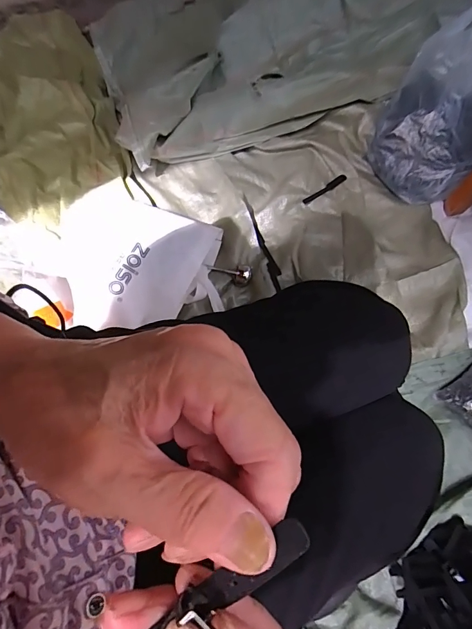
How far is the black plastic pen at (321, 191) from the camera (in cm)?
89.4
